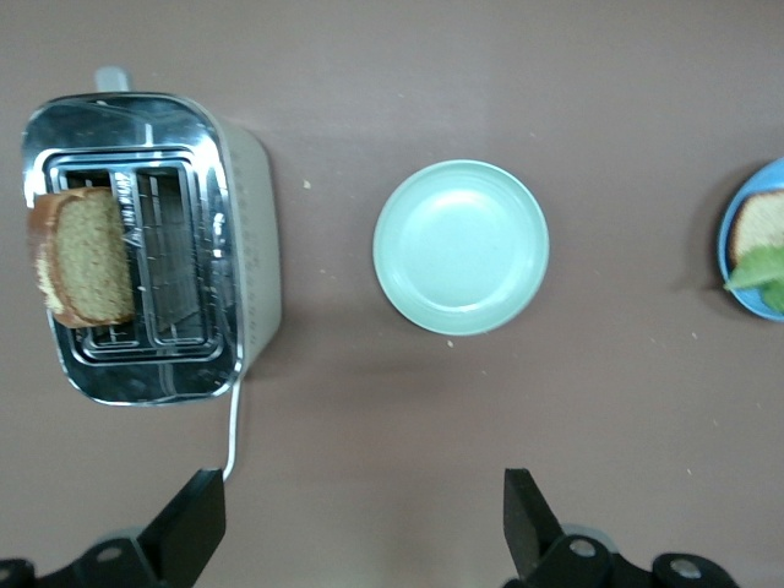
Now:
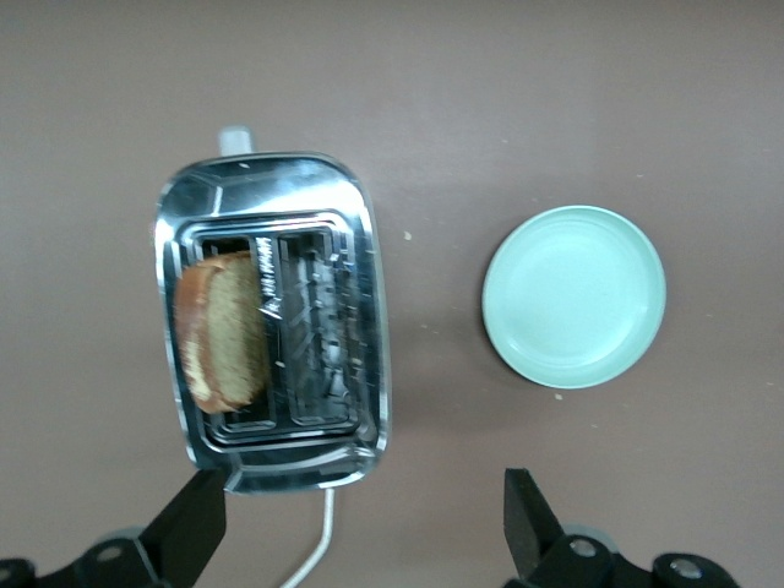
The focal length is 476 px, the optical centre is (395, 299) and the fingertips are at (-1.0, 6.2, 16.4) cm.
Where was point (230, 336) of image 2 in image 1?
[92, 260]
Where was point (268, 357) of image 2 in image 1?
[131, 281]
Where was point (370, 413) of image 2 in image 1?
[228, 337]
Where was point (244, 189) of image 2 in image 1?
[102, 125]
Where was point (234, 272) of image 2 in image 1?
[99, 203]
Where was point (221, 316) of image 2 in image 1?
[80, 240]
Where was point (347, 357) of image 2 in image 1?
[205, 285]
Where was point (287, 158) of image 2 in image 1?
[141, 98]
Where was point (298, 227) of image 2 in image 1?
[155, 163]
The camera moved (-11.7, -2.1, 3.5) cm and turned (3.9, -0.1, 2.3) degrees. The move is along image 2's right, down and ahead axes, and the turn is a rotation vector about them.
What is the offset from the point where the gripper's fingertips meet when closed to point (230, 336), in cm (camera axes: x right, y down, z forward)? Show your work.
Match in image 1: (92, 260)
Lens distortion: small
Without the rotation = (92, 260) rotated by (-3.9, 0.1, -2.3) degrees = (93, 305)
Parallax in x = 93 - 230 = -137 px
Pixels from centre = 93 - 395 = -302 px
Depth = (focal length * move right - pixels from centre * move ahead) / parallax = (476 * (-11.7) - (-302) * 3.5) / (-137) = (-5569.2 - (-1057)) / (-137) = -4512.2 / (-137) = 32.9 cm
Right of the camera = (x - centre x) * depth / focal length = (230 - 395) * 32.9 / 476 = -11.4 cm
Down from the camera = (y - centre y) * depth / focal length = (336 - 299) * 32.9 / 476 = 2.6 cm
From the fingertips = (right, down, depth) - fingertips = (-11.4, 2.6, 32.9) - (-1.0, 6.2, 16.4) = (-10.4, -3.6, 16.5) cm
Would the fingertips close on that exact spot? no
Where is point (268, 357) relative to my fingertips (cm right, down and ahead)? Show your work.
Match in image 1: (131, 281)
Lens distortion: small
Without the rotation = (131, 281) rotated by (-3.9, 0.1, -2.3) degrees = (132, 324)
Parallax in x = 132 - 268 = -136 px
Pixels from centre = 132 - 395 = -263 px
Depth = (focal length * move right - pixels from centre * move ahead) / parallax = (476 * (-11.7) - (-263) * 3.5) / (-136) = (-5569.2 - (-920.5)) / (-136) = -4648.7 / (-136) = 34.2 cm
Right of the camera = (x - centre x) * depth / focal length = (268 - 395) * 34.2 / 476 = -9.1 cm
Down from the camera = (y - centre y) * depth / focal length = (357 - 299) * 34.2 / 476 = 4.2 cm
From the fingertips = (right, down, depth) - fingertips = (-9.1, 4.2, 34.2) - (-1.0, 6.2, 16.4) = (-8.1, -2.0, 17.8) cm
Would the fingertips close on that exact spot? no
